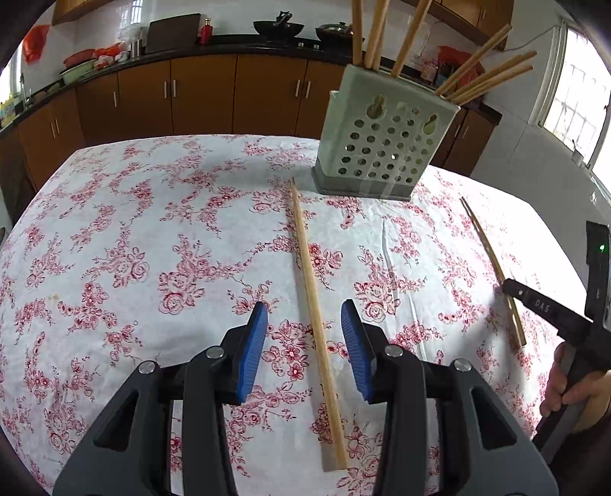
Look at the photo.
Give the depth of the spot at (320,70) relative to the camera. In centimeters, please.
Around 100.8 centimeters.
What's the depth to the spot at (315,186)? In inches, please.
It's roughly 10.4 inches from the lens.
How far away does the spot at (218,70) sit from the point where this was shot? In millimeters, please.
It's 928 millimeters away.
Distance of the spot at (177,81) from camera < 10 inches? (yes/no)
No.
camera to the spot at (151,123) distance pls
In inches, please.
Around 41.6 inches.
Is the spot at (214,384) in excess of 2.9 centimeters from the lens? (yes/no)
Yes.
